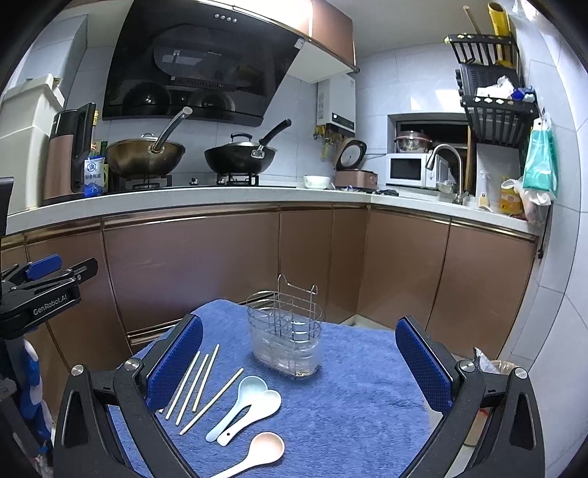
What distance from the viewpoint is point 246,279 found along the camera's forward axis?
740 millimetres

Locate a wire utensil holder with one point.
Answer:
(285,331)

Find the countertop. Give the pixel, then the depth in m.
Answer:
(221, 197), 0.603 m

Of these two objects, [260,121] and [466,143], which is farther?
[466,143]

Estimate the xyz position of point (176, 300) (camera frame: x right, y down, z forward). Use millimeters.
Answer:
(-358, 145, 578)

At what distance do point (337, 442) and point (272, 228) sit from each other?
652 millimetres

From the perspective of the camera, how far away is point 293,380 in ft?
1.243

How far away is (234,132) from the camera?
1127 millimetres

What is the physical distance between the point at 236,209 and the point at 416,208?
2.655 feet

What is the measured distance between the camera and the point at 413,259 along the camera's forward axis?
1.020m

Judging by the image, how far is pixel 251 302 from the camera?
77.0 cm

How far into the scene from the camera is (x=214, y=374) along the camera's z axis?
1.227 feet

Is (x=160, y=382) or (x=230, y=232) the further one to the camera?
(x=230, y=232)

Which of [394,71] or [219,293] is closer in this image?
[219,293]

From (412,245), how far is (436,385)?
3.532ft

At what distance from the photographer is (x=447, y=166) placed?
134.9cm

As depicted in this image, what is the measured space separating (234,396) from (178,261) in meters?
0.394

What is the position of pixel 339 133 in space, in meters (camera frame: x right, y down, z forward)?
(0.306, -0.898, 1.554)

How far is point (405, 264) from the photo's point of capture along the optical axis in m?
1.057
